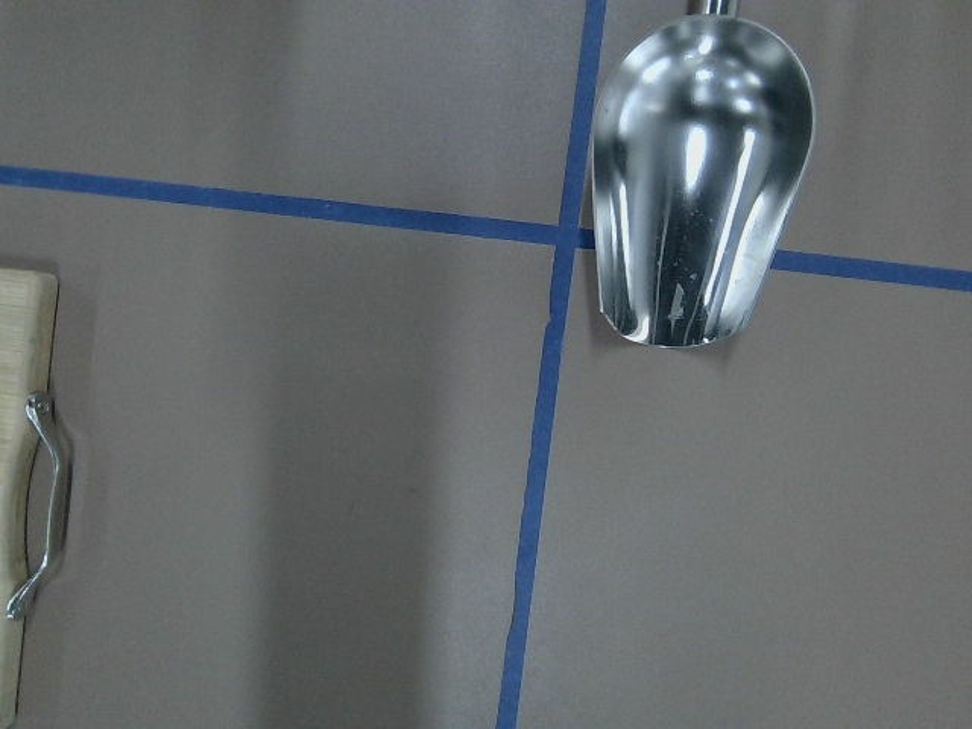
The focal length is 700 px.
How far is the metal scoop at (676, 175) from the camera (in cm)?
31.2
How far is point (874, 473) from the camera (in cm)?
35.2
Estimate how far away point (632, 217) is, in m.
0.33
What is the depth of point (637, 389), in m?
0.36
